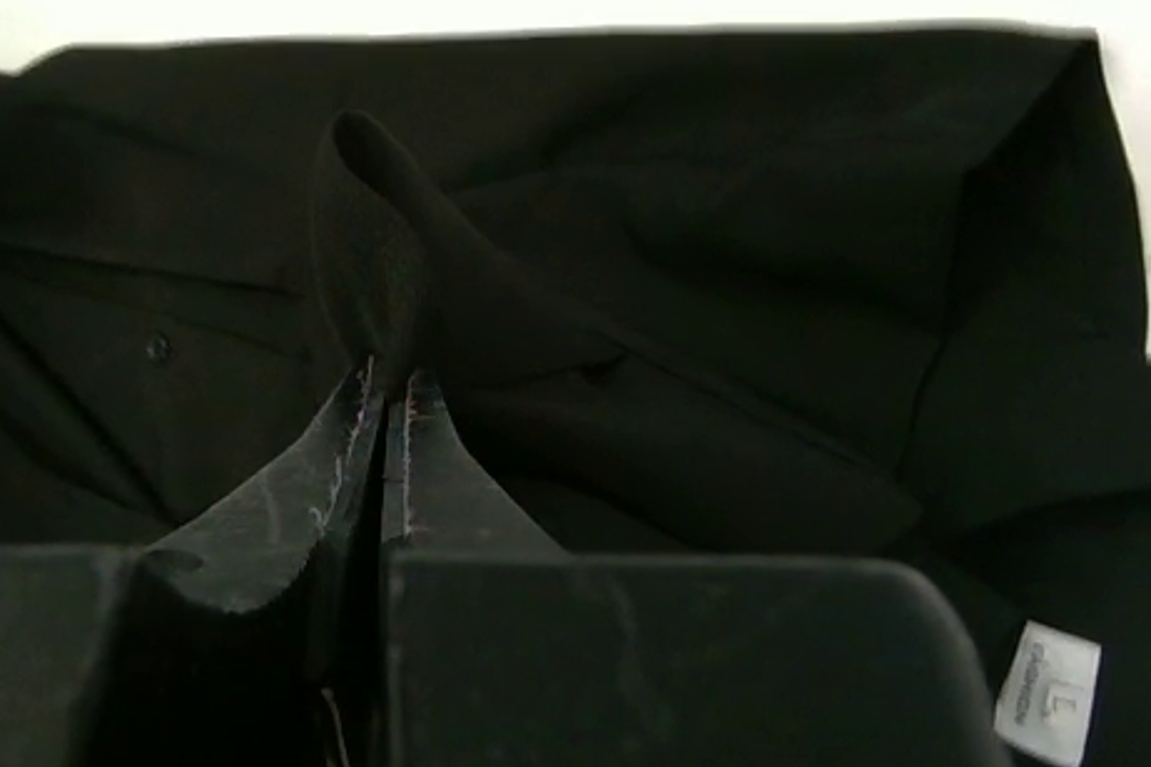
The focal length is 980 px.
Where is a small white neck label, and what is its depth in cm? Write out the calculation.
Location: (1052, 691)
Edge pixels: (1031, 756), (1071, 636)
Size in pixels = sqrt((1071 - 1031)^2 + (756 - 636)^2) = 126 px
True size: about 3.2 cm
Distance from the camera = focal length * true size / size in pixels = 980 * 3.2 / 126 = 24.9 cm
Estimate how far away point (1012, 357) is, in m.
0.268
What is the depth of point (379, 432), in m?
0.112
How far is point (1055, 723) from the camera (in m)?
0.247
